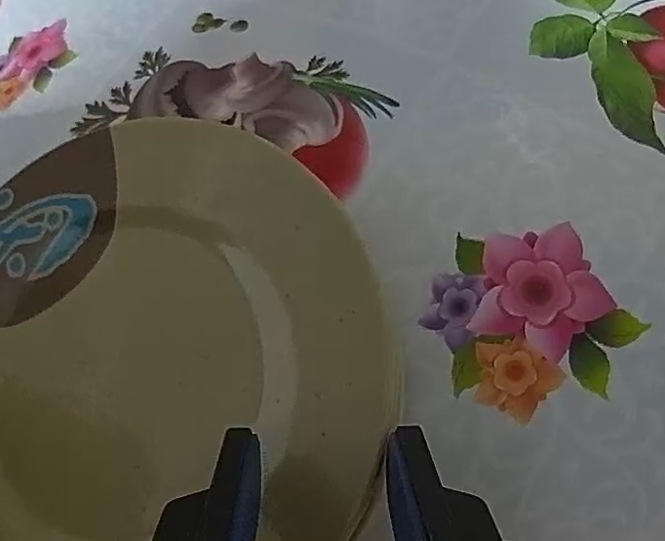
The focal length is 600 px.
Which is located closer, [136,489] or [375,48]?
[136,489]

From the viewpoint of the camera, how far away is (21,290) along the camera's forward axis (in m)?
0.16

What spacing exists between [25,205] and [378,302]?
113 mm

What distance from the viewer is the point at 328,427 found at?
128mm

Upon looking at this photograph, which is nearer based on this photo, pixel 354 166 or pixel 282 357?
pixel 282 357

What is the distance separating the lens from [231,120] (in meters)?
0.20

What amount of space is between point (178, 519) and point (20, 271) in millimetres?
108

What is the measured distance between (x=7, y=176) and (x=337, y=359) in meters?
0.17

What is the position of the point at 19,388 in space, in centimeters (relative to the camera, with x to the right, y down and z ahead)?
(-9.0, 3.3, 15.3)

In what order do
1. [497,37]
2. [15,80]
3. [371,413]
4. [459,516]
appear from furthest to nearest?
[15,80] → [497,37] → [371,413] → [459,516]

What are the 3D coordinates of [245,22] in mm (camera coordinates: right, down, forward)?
(-34, -99, 223)

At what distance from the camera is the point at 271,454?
5.15 inches

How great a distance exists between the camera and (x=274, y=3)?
0.739ft

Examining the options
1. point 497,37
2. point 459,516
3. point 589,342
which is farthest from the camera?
point 497,37

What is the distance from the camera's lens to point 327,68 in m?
0.20

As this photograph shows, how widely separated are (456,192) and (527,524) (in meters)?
0.10

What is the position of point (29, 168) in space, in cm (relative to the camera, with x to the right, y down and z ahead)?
(-9.4, -3.3, 16.9)

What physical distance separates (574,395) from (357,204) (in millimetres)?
84

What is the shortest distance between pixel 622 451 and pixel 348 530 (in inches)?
2.94

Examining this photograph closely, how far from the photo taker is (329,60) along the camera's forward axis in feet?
0.68

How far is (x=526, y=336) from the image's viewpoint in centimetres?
15.5

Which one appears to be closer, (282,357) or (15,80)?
(282,357)

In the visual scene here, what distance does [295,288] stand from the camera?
14.1 cm
